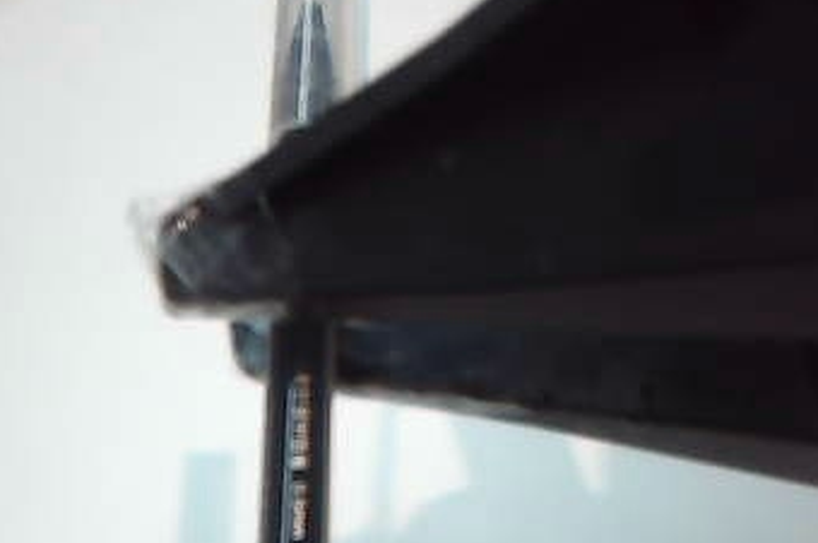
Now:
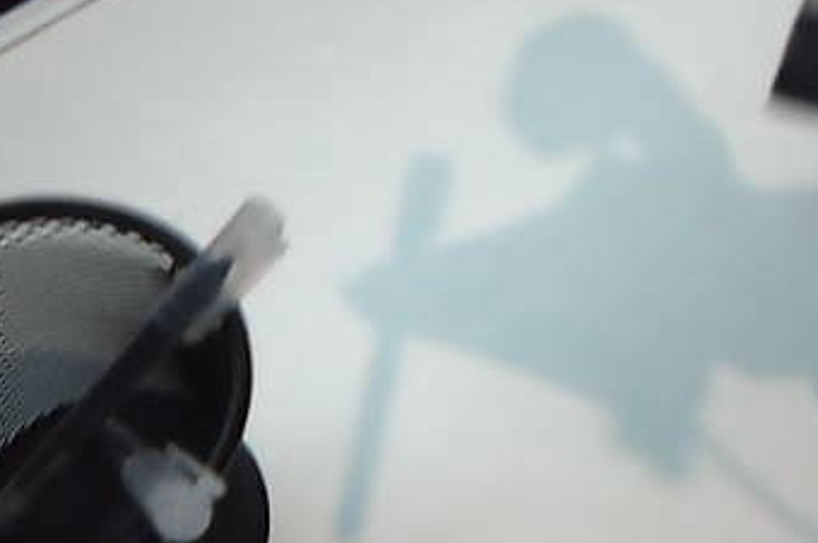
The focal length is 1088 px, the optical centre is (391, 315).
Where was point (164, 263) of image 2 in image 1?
out of view
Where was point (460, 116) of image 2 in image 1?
out of view
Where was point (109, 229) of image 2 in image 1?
out of view
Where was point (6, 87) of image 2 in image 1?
out of view
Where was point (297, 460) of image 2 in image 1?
out of view
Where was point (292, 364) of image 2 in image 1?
out of view
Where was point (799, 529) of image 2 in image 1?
out of view
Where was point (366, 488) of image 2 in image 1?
out of view
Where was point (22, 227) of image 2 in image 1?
out of view
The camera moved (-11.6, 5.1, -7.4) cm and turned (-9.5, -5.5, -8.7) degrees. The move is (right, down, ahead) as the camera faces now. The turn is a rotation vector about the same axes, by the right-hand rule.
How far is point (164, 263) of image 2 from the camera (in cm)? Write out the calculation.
Match in image 1: out of view, so can't triangulate
Depth by eye ≈ 24.0 cm
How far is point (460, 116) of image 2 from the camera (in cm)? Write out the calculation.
Match in image 1: out of view, so can't triangulate
Depth by eye ≈ 37.8 cm
